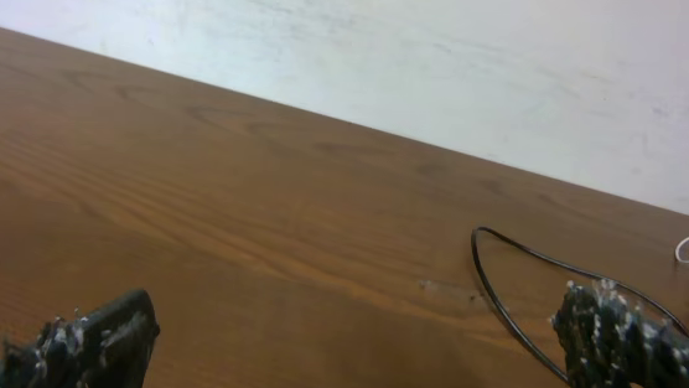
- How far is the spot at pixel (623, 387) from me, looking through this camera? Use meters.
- around 0.077 m
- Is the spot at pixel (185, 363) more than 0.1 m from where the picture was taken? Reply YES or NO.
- YES
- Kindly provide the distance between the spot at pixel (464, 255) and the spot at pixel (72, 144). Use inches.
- around 17.0 in
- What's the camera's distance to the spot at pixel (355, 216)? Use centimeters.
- around 41.9 cm
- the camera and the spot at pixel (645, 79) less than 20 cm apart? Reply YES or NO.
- NO
